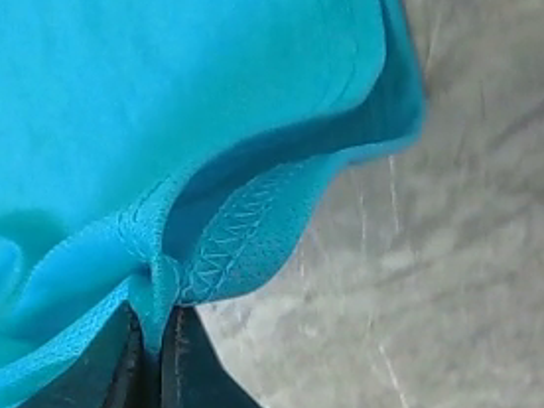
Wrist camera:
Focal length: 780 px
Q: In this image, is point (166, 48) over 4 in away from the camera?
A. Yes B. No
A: A
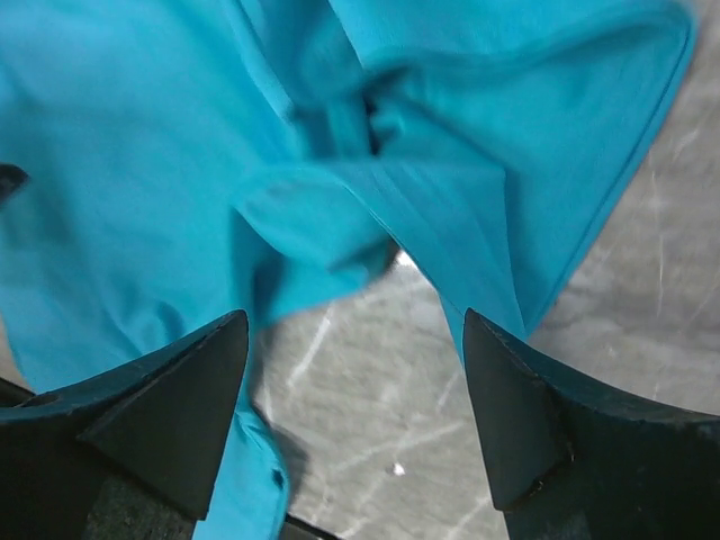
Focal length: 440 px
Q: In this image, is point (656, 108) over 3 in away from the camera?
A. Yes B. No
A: A
